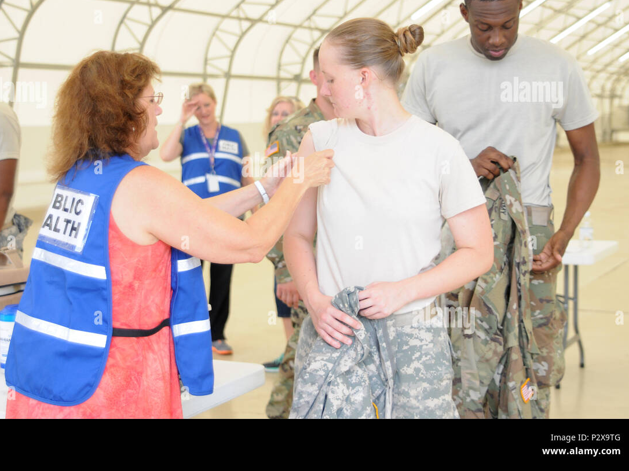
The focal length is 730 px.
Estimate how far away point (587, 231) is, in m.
5.086
